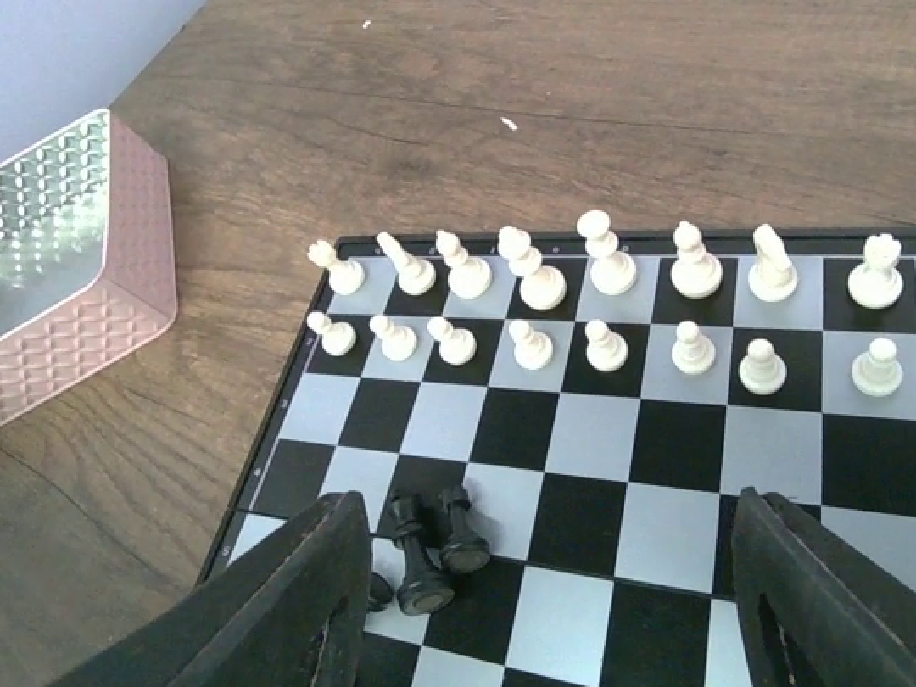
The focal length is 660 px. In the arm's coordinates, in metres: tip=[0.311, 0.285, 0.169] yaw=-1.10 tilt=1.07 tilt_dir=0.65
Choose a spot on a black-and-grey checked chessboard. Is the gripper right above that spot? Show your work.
Black-and-grey checked chessboard: pixel (604, 480)
Going straight down, the gripper lands at: (687, 649)
Offset right in the picture ~ -0.023 m
Offset up in the picture ~ 0.054 m
Picture right, in the arm's axes = (cos(yaw), sin(yaw)) = (cos(-1.10), sin(-1.10)) = (0.454, -0.891)
Picture up, in the arm's axes = (-sin(yaw), cos(yaw)) = (0.891, 0.454)
Move = offset right * picture right + offset up * picture up = -0.023 * (0.454, -0.891) + 0.054 * (0.891, 0.454) = (0.038, 0.045) m
Goal = tip + move = (0.311, 0.285) + (0.038, 0.045) = (0.349, 0.330) m
Distance to move = sqrt(0.038**2 + 0.045**2) = 0.059 m
Lined up (within 0.02 m)? 0.059 >= 0.02, so no
